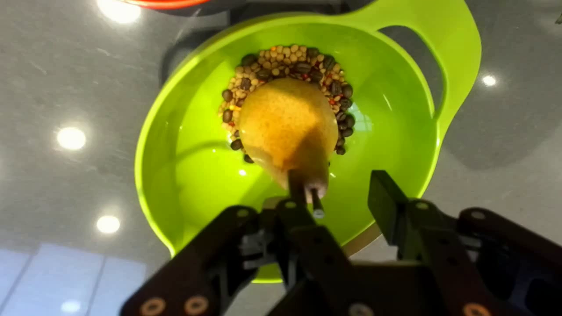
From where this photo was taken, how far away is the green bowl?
~10.0 inches
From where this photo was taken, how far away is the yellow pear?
~7.7 inches
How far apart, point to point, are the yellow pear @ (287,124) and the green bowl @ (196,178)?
~3.9 inches
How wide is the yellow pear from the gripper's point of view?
~2.5 inches
